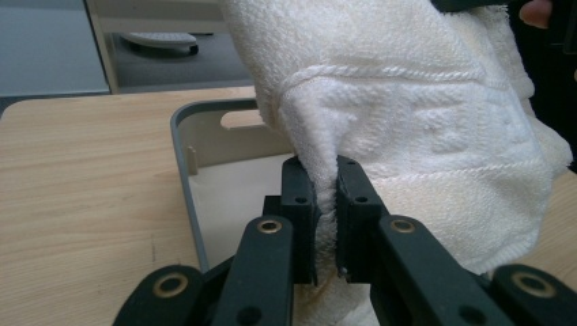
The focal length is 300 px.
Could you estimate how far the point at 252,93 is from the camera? About 51.0 centimetres.
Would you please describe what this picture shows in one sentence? A black gripper is holding a white towel above a wooden table, with a shallow grey-edged bin behind it and part of someone's hand at the upper right.
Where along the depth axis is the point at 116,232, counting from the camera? It's roughly 28.0 centimetres from the lens.
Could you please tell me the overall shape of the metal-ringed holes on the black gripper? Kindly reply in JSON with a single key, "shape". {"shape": "round"}
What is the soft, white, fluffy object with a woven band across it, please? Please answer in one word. Towel
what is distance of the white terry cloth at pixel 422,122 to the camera Somewhere near 12.3 centimetres.
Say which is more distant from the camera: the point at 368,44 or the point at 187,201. The point at 187,201, I'd say.
